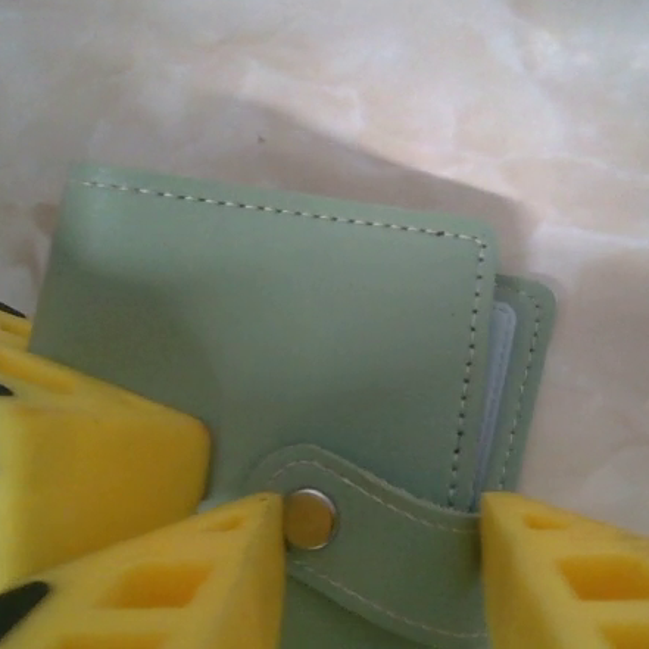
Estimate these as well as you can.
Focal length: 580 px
- planar TCP move to the card holder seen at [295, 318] (inches): left: 1; up: 1
- the snap button left-right relation to gripper: left
